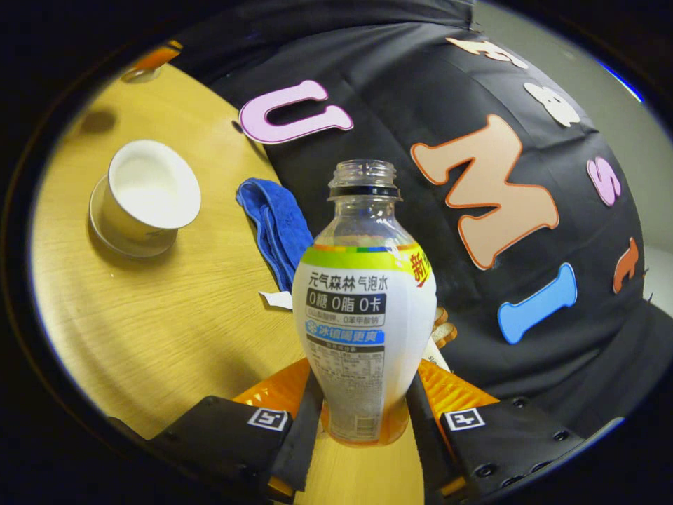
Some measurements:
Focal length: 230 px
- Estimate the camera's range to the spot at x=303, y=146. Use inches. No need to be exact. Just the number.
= 23
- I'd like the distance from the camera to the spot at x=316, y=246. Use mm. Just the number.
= 84
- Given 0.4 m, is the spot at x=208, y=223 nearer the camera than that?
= yep
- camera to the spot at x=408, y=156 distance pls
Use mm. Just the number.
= 500
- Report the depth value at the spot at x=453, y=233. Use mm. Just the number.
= 486
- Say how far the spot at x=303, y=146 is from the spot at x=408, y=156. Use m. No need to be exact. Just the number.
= 0.30
